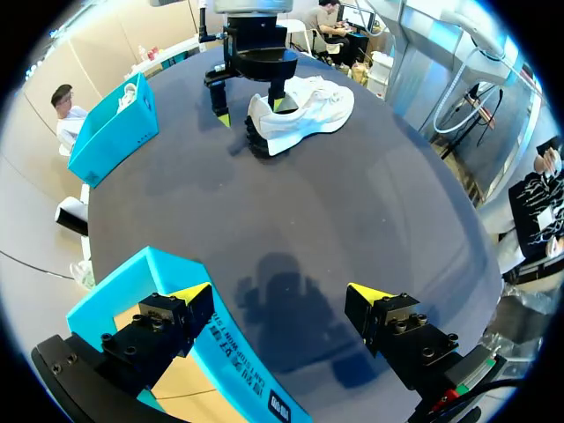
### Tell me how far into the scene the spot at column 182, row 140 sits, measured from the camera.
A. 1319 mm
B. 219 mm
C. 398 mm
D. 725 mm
C

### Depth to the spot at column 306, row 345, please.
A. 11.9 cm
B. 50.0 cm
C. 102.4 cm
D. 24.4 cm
D

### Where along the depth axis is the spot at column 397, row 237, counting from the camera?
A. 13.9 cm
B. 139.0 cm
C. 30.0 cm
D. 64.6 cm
C

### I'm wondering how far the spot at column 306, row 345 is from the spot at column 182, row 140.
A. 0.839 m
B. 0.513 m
B

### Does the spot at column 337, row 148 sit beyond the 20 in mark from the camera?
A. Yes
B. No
B

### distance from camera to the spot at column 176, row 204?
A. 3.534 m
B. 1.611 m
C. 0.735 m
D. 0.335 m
D

